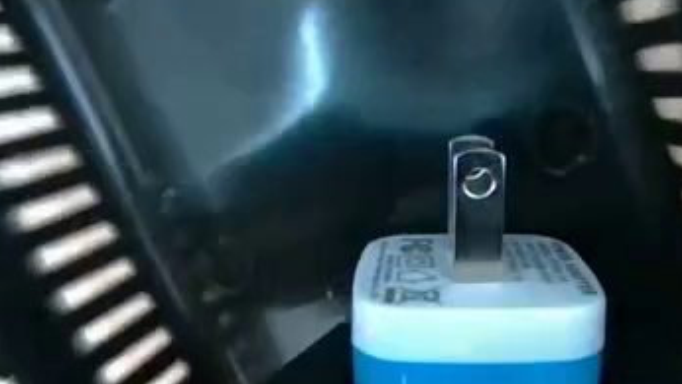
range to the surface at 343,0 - 112 mm
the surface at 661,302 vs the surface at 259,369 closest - the surface at 661,302
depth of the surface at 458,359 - 79 mm
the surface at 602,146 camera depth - 102 mm
